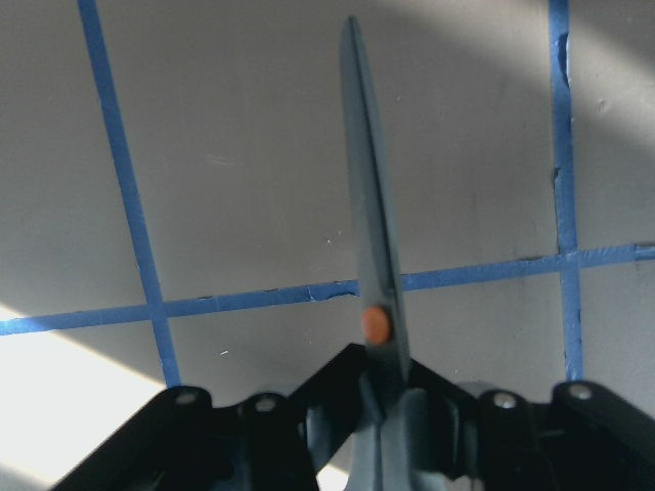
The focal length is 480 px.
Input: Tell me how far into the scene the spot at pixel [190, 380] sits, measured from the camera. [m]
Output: 0.289 m.
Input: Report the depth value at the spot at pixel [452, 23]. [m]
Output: 0.241 m.
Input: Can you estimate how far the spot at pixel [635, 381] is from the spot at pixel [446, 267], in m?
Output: 0.132 m.
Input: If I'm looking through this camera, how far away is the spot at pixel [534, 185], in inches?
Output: 10.1 in.
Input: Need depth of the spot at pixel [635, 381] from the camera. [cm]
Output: 27.9 cm.
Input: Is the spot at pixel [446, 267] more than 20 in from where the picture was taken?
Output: Nope.
